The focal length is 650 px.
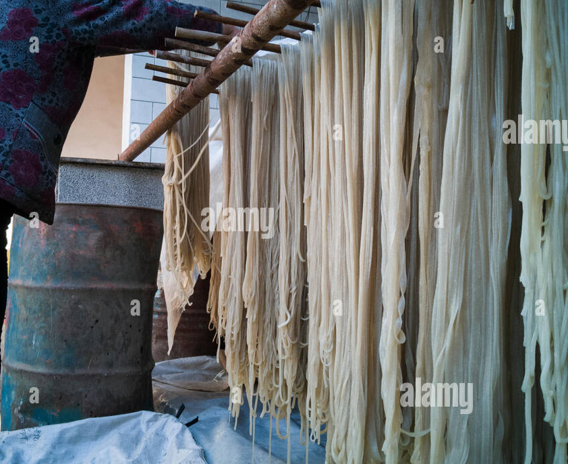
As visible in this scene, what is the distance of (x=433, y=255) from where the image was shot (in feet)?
4.11

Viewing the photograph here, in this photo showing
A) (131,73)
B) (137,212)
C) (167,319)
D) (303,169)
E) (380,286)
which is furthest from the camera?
(131,73)

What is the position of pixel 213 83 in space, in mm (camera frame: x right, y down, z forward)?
(-214, -445, 1951)

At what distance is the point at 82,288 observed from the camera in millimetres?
2693

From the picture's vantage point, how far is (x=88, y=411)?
2675mm

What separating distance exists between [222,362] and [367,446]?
7.16 ft

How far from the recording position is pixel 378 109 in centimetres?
140

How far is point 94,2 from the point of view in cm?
154

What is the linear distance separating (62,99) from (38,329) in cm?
142

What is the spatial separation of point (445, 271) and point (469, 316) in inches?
3.5

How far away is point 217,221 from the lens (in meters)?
2.61

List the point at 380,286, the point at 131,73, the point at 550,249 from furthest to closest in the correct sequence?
1. the point at 131,73
2. the point at 380,286
3. the point at 550,249

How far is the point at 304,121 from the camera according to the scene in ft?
6.16

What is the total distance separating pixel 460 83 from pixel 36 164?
96cm

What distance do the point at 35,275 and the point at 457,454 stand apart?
2.11 m

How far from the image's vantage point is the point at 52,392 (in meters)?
2.64

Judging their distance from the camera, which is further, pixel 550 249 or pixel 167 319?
pixel 167 319

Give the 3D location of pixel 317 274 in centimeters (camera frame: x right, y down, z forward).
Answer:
(8, 11, 162)

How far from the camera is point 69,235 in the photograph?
271 centimetres

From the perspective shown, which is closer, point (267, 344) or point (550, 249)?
point (550, 249)

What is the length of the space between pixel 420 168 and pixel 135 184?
181 cm

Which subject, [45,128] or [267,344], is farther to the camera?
[267,344]

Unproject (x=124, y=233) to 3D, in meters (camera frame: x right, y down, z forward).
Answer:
(-0.70, 0.00, 2.79)
